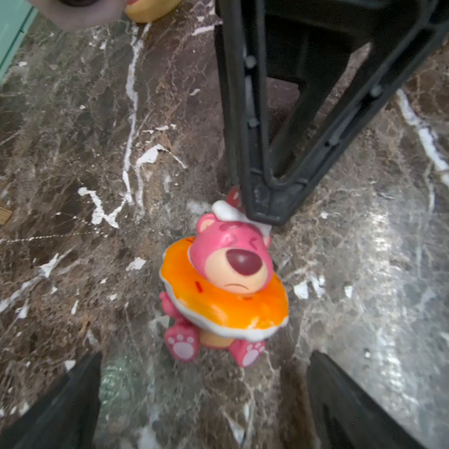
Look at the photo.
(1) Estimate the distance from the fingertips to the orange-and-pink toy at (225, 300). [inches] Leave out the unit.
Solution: 1.1
